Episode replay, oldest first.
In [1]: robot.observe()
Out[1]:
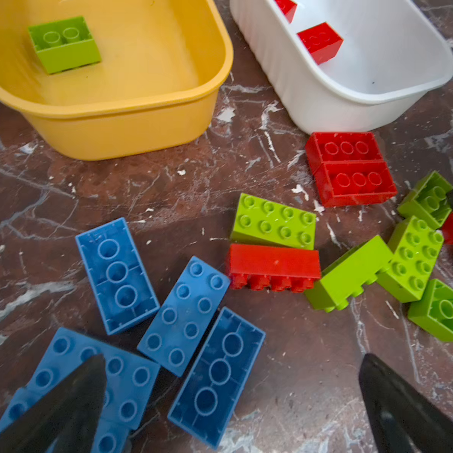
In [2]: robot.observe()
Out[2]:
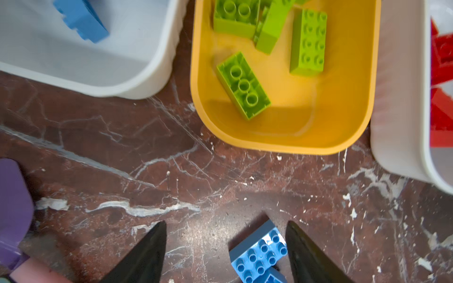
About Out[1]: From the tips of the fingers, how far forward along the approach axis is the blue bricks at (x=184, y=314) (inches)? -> 2.4 inches
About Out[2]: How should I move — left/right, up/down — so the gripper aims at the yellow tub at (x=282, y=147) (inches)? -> 1.9 inches right; 0.9 inches up
